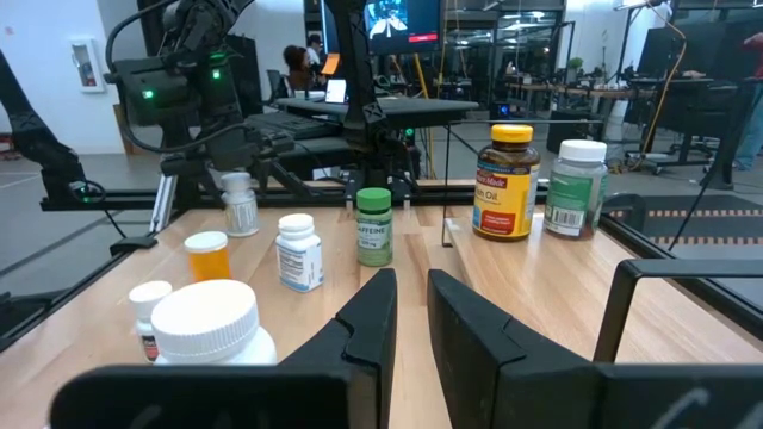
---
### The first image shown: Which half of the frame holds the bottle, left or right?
right

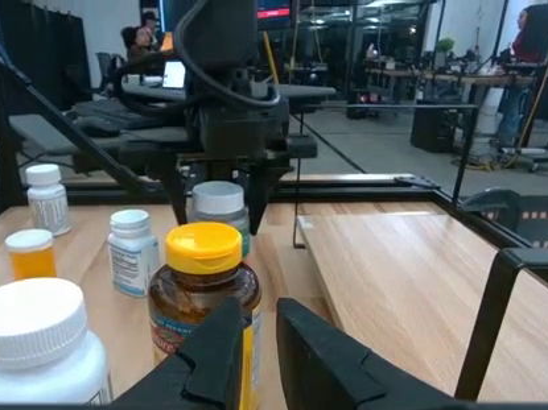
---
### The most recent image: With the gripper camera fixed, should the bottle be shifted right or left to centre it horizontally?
right

